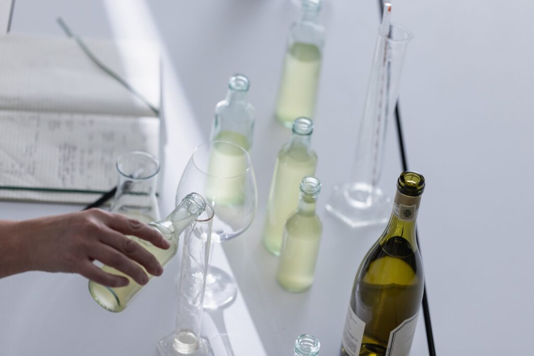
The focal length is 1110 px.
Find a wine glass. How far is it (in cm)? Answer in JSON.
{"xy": [226, 200], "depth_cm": 125.1}
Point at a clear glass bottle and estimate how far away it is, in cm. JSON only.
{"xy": [289, 181], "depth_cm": 135.8}
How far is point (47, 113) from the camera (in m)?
1.53
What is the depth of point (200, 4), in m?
1.84
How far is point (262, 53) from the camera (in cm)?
173.7
